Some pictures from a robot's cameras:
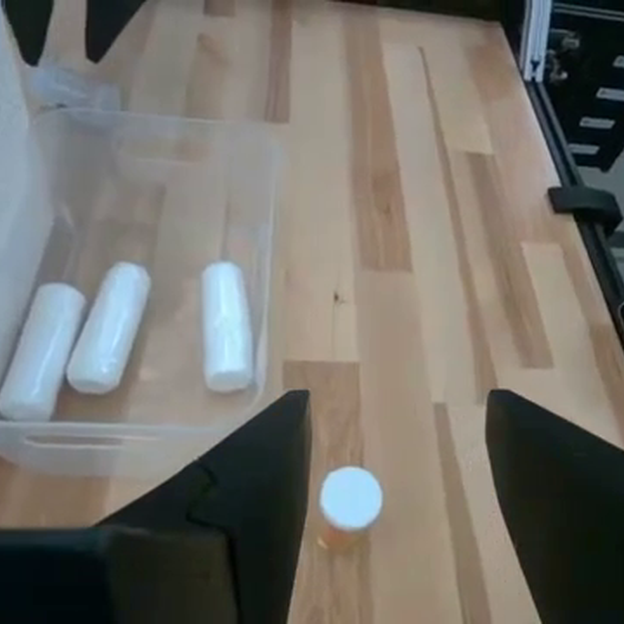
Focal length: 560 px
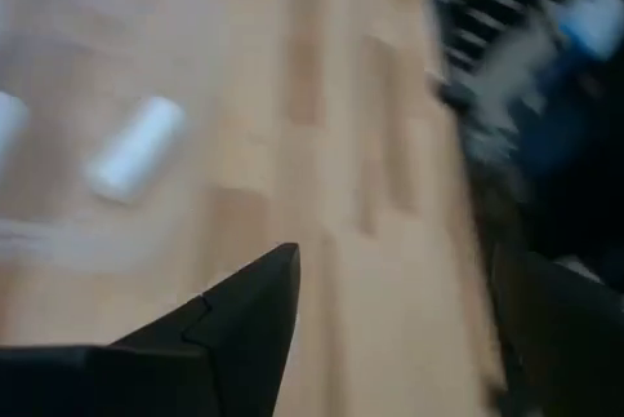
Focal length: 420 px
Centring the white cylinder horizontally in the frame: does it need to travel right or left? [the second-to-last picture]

right

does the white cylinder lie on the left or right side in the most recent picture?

left

